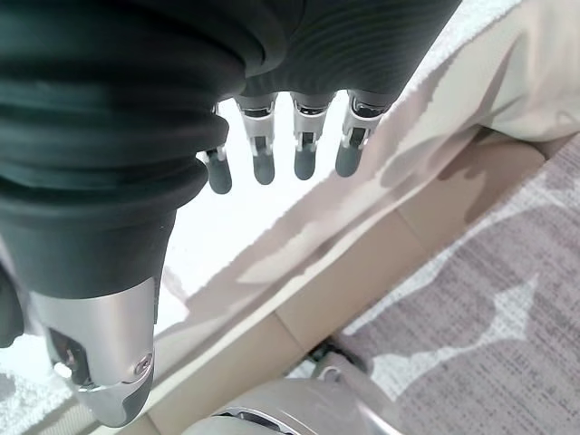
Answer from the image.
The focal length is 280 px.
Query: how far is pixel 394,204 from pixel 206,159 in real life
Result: 325 mm
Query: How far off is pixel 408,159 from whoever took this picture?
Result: 318 mm
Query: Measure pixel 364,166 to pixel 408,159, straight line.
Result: 73 mm
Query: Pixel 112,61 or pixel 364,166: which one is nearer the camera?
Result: pixel 112,61
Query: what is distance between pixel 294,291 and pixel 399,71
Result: 331 mm
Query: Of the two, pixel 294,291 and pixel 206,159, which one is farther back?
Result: pixel 294,291
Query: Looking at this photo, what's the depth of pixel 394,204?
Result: 399 mm
